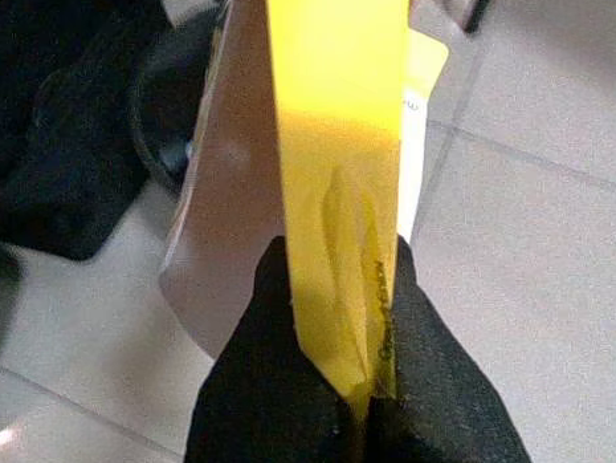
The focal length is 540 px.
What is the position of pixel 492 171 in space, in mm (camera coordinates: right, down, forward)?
(250, -81, 731)

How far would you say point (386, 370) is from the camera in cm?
6.1

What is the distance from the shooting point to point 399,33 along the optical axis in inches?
2.19

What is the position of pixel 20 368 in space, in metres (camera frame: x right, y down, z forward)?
(-0.374, 0.177, 0.684)

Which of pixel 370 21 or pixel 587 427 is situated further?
pixel 587 427

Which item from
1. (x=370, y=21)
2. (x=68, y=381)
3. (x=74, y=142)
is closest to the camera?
(x=370, y=21)

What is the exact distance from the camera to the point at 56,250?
707 mm

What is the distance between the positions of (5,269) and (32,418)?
205 millimetres

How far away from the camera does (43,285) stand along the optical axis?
0.71m

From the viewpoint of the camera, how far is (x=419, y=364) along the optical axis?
61 millimetres

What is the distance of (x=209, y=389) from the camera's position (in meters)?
0.06

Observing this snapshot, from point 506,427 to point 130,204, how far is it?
0.73 metres

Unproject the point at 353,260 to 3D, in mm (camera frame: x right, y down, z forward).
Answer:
(5, 3, 59)

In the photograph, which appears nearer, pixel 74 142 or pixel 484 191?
pixel 74 142

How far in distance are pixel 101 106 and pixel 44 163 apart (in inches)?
3.57

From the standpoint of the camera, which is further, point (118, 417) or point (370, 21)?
point (118, 417)

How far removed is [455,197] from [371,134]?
69.4 cm

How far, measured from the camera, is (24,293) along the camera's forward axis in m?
0.71

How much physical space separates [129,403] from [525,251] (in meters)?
0.54

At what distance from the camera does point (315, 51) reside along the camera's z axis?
0.181 feet

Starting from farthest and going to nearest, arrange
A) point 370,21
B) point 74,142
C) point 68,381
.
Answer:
point 68,381, point 74,142, point 370,21

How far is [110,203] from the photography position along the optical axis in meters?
0.70

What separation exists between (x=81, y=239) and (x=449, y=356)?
2.297 feet
